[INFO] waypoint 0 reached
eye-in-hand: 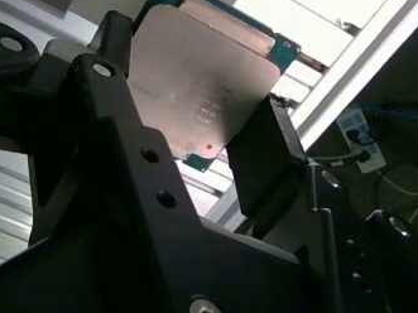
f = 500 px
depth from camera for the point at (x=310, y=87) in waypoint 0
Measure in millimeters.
433 millimeters
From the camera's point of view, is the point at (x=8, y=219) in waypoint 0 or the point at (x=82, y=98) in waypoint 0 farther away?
the point at (x=8, y=219) in waypoint 0
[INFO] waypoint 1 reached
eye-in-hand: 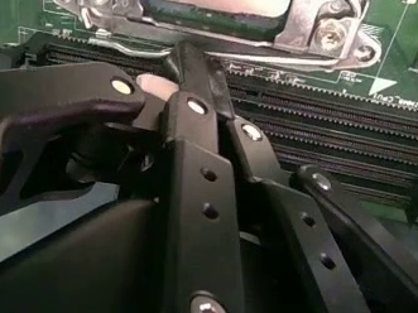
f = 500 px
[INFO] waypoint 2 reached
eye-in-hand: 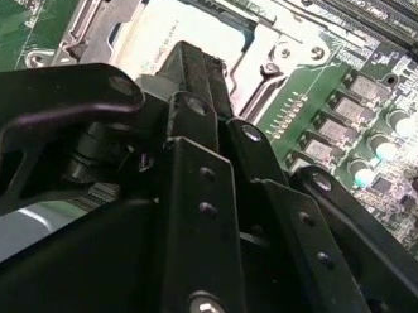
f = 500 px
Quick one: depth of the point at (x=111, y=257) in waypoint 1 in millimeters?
75 millimeters
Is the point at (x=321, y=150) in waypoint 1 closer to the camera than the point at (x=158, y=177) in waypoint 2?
no
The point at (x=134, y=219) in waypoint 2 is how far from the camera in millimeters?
85 millimeters
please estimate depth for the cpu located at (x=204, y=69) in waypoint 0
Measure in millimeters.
140 millimeters
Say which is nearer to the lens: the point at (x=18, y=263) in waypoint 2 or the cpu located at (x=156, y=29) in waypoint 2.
the point at (x=18, y=263) in waypoint 2
